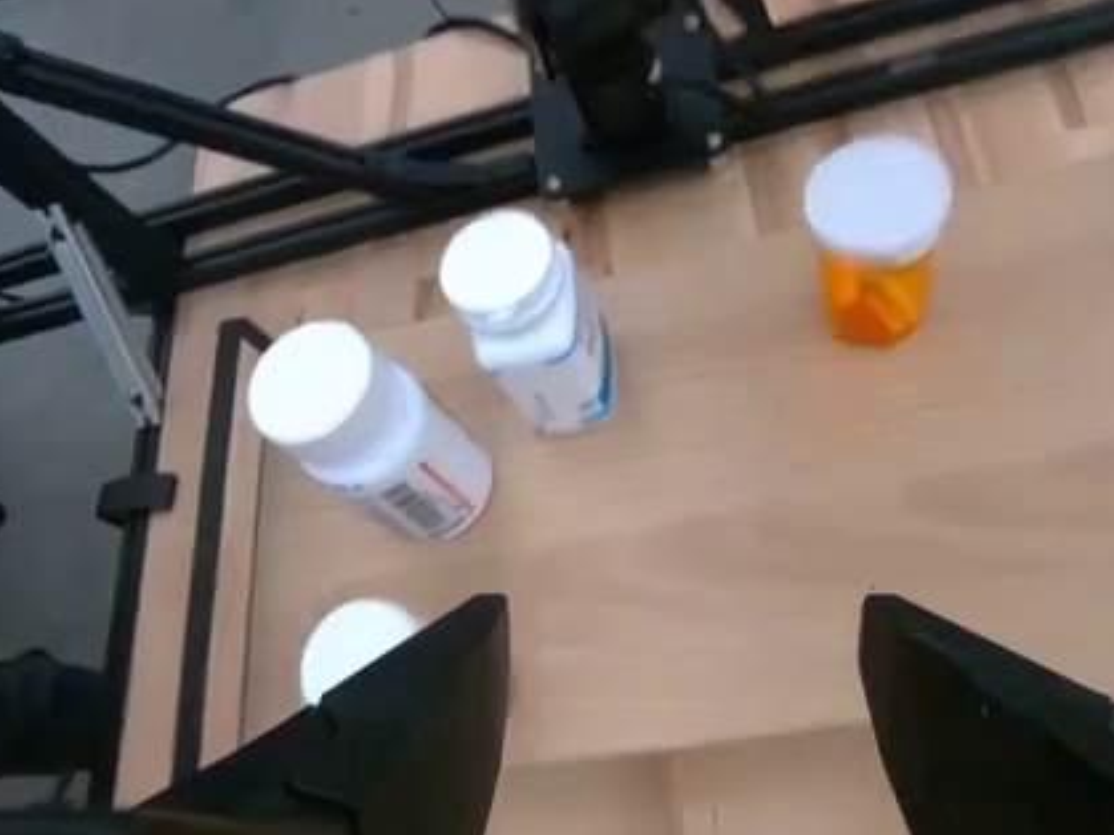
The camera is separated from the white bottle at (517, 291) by 0.273 m.
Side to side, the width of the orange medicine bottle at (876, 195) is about 0.036 m.
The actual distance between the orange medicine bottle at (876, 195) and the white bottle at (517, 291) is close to 0.118 m.
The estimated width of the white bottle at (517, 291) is 0.043 m.
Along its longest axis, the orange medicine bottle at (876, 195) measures 0.073 m.
